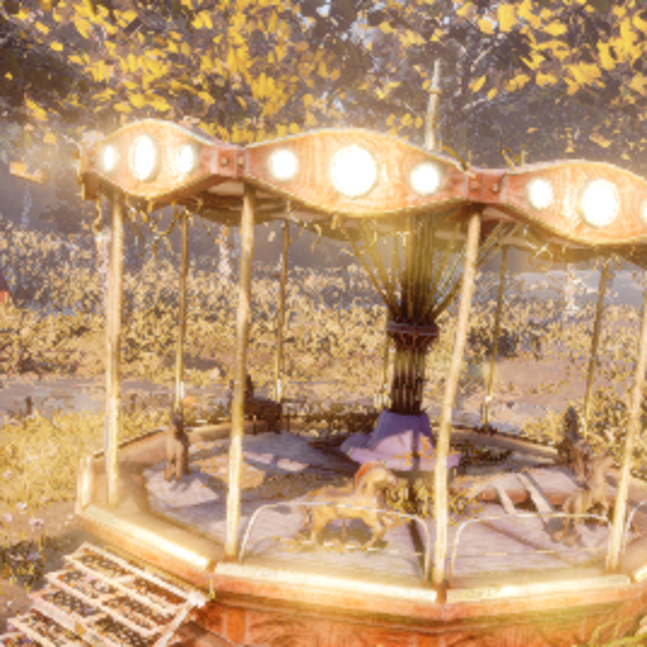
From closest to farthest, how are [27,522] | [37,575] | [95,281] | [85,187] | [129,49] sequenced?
[85,187], [37,575], [27,522], [129,49], [95,281]

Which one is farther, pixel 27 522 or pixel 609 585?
pixel 27 522

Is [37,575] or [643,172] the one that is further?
[643,172]

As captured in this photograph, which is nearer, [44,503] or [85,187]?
[85,187]

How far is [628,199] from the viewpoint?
640 centimetres

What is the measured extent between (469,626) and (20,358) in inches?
872

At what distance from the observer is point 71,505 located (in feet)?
41.9

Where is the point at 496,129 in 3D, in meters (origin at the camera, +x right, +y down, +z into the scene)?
(13.49, -14.48, 59.24)

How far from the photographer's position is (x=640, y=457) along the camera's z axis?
15.6 m

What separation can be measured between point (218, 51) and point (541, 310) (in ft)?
141

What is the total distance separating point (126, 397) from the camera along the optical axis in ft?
79.7

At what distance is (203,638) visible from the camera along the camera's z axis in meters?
7.67

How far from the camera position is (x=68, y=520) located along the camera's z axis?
12272 millimetres

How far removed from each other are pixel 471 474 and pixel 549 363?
18.8 m

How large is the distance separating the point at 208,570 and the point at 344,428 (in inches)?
269

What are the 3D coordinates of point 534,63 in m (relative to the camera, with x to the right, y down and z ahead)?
(10.21, -12.08, 36.88)

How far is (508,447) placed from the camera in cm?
1288

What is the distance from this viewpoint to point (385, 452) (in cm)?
991

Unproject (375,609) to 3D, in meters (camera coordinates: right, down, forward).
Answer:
(0.47, 2.49, 6.46)

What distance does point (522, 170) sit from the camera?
6120 mm

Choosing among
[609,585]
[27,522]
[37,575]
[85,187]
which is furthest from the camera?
[27,522]

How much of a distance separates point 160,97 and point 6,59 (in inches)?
190

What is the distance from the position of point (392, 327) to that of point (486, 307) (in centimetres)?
5930
